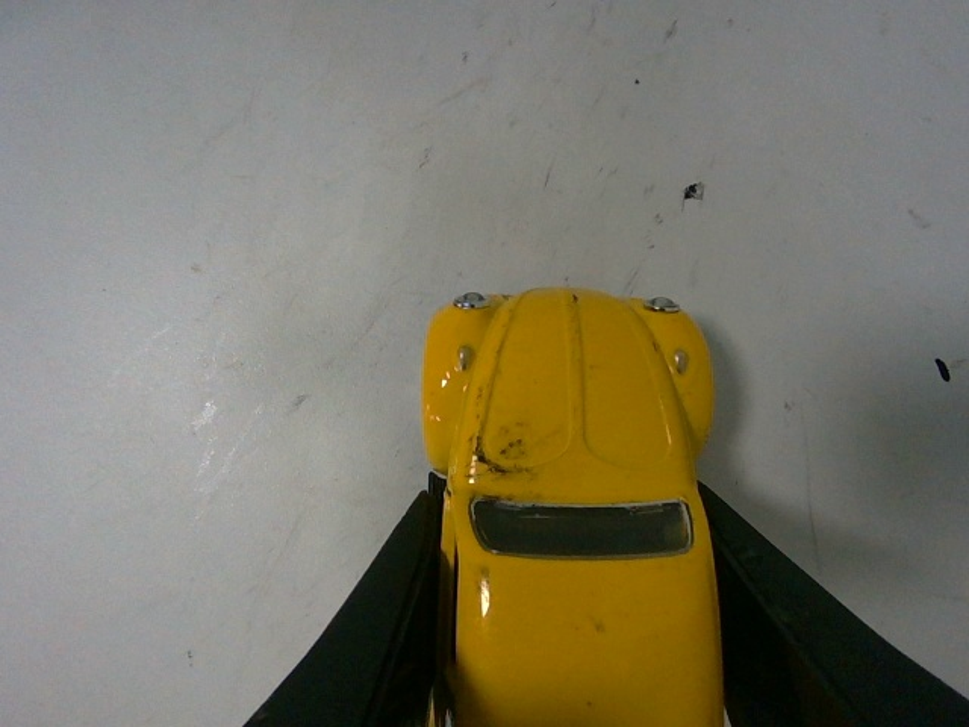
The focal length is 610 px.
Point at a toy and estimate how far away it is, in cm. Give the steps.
Pixel: (570, 397)
Edges: (444, 511), (702, 506)
Size in pixels = sqrt((702 - 444)^2 + (511 - 506)^2) = 258 px
Actual size: about 3.5 cm
Depth = focal length * actual size / size in pixels = 610 * 3.5 / 258 = 8.3 cm
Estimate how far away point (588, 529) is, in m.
0.080
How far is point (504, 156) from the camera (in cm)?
12.3
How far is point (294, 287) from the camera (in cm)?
11.8
